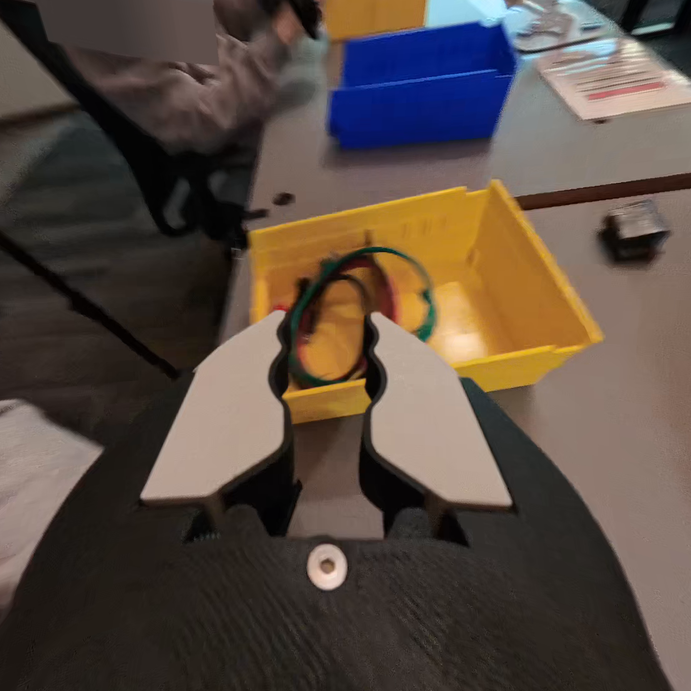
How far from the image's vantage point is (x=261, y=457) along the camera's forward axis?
0.071m

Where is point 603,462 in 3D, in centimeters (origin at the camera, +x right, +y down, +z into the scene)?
(22.8, 10.3, 31.4)

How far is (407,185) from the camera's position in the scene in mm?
541

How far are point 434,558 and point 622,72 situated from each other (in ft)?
3.030

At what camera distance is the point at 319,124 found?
0.680 meters

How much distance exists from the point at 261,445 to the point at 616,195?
2.055 ft

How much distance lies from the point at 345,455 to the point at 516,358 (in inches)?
7.17

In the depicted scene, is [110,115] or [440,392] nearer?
[440,392]

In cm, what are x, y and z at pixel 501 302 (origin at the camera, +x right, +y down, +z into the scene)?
(17.6, -4.9, 39.0)

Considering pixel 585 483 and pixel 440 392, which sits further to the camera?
pixel 585 483

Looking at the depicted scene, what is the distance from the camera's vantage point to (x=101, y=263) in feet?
5.558

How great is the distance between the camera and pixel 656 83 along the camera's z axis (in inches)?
23.32

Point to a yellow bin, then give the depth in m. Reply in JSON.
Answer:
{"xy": [530, 307], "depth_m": 0.336}

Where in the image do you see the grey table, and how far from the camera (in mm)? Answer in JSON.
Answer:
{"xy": [621, 411], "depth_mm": 334}

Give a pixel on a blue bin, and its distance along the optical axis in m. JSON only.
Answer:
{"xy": [418, 103], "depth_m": 0.531}

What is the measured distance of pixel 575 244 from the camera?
0.442 meters

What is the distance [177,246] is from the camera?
1675 millimetres

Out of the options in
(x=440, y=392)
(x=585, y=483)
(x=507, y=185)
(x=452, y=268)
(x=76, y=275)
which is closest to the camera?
(x=440, y=392)

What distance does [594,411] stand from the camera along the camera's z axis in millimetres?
337

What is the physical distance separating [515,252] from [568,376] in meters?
0.138
